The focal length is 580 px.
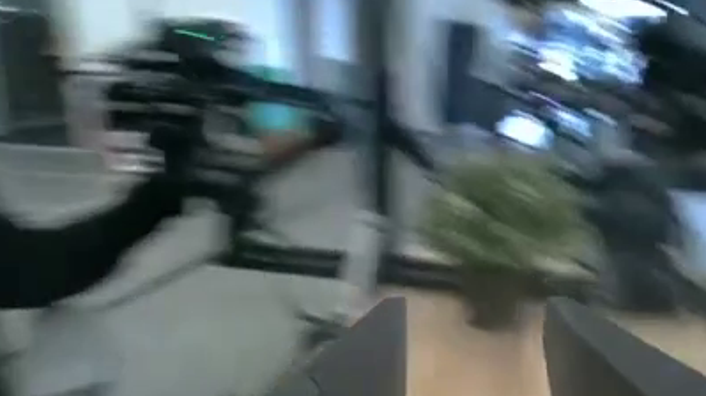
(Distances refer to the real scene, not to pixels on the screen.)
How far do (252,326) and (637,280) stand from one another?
0.501 meters

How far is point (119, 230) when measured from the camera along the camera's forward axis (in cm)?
63.9

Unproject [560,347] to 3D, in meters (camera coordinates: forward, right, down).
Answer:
(0.090, 0.034, 0.025)

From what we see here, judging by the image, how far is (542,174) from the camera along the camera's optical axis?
60.9 centimetres

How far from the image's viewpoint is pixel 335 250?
2.910ft

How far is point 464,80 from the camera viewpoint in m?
3.997

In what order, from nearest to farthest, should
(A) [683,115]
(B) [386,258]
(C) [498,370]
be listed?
(A) [683,115] → (C) [498,370] → (B) [386,258]

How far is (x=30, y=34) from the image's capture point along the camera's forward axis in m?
3.942

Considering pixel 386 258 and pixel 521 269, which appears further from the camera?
pixel 386 258

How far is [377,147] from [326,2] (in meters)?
3.837

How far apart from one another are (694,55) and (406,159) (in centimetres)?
37.7

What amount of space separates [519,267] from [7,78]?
4.142 m

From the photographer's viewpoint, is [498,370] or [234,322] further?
[234,322]

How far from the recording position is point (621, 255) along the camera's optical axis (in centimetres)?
72.9

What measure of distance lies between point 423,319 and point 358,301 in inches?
3.47

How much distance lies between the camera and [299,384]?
0.071m

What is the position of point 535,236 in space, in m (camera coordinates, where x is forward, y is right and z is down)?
(0.598, 0.197, 0.041)

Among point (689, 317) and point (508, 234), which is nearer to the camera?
point (508, 234)

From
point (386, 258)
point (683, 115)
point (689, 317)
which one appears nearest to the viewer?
point (683, 115)

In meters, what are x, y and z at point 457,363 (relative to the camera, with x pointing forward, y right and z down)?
(0.613, 0.115, 0.181)

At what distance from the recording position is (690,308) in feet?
2.290

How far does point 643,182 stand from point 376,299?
0.389 meters

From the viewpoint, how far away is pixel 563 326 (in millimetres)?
88
